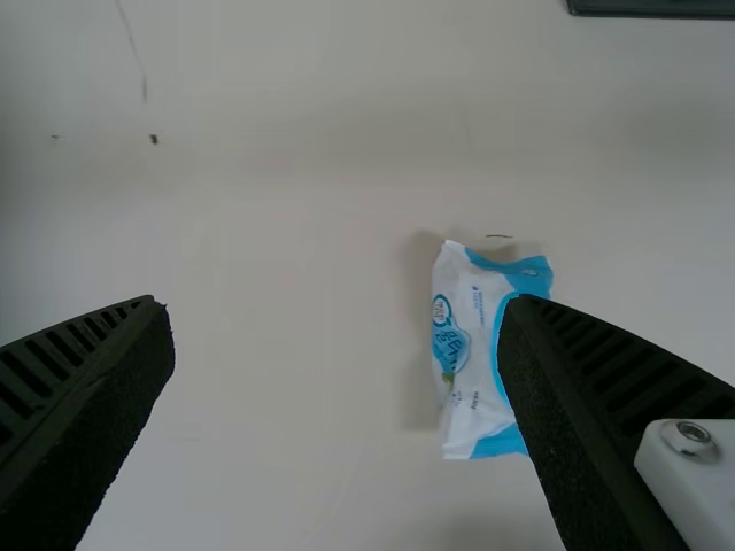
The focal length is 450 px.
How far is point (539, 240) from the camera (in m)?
0.360
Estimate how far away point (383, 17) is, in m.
0.355
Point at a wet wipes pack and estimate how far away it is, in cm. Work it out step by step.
Position in the image: (473, 287)
Endpoints: (465, 458), (494, 263)
Size in the image = √((494 - 465)² + (458 - 263)²) = 197 px
Real size ≈ 12.9 cm
Depth = focal length · real size / size in the image = 450 · 12.9 / 197 = 29.5 cm
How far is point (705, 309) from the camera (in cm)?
39.1
